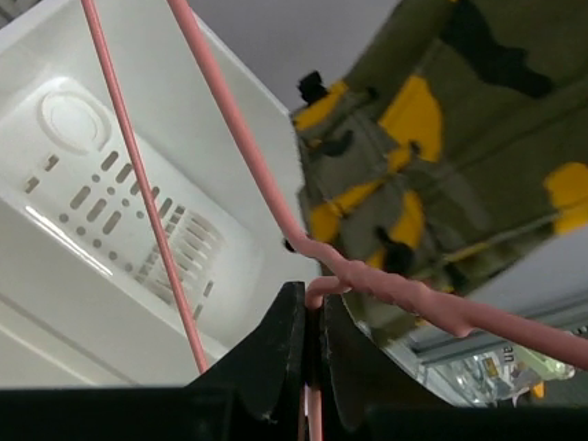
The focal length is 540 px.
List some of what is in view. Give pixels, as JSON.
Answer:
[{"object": "patterned trousers", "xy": [519, 89]}]

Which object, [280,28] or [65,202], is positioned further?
[280,28]

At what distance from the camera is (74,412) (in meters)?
0.034

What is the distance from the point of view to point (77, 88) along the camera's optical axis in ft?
1.802

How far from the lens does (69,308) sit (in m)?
0.400

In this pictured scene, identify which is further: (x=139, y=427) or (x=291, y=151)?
(x=291, y=151)

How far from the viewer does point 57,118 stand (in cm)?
51.9

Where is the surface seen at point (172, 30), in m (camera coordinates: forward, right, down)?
(0.505, -0.113, -0.177)

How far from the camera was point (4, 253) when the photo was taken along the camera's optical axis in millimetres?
366

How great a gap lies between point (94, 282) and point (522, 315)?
629 mm

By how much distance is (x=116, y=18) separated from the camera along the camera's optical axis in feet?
1.629

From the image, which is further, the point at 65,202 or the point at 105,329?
the point at 65,202

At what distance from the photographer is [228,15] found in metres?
0.567

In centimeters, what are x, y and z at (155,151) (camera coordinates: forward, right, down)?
(59.7, -15.2, -7.6)

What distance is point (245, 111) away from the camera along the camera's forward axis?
0.549 metres

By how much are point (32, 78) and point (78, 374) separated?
272 millimetres

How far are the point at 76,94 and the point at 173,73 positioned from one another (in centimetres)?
10.3

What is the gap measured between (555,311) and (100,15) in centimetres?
65.9
